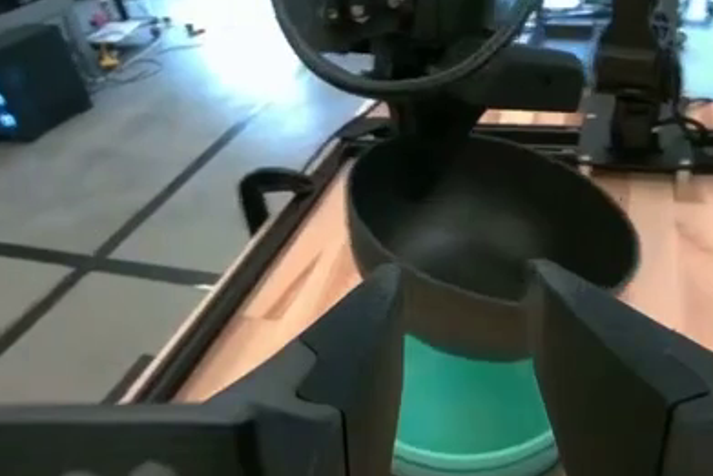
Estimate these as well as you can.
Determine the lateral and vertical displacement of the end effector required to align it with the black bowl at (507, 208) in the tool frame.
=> It's 49 mm to the right and 78 mm down.
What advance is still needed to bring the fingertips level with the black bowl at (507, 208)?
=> 231 mm or so.
